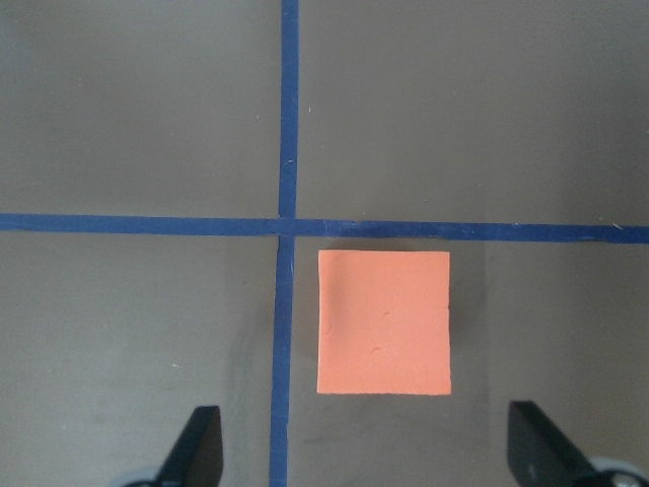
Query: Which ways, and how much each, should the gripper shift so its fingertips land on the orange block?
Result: 1.2 cm right, then 2.0 cm up, then 4.7 cm forward
